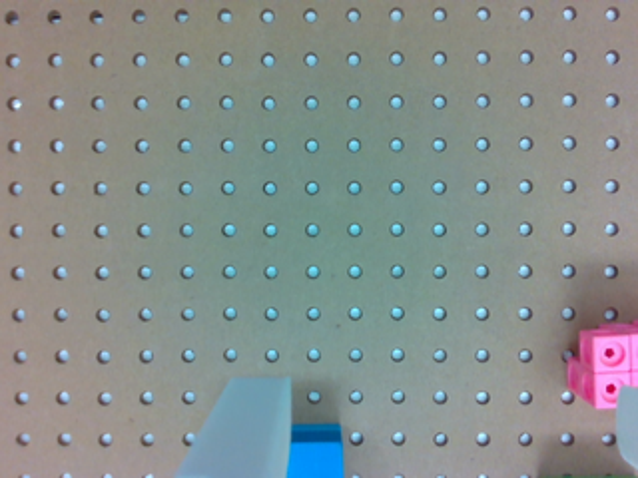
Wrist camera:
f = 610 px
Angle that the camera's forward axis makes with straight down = 2 deg
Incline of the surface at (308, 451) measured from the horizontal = 0 deg
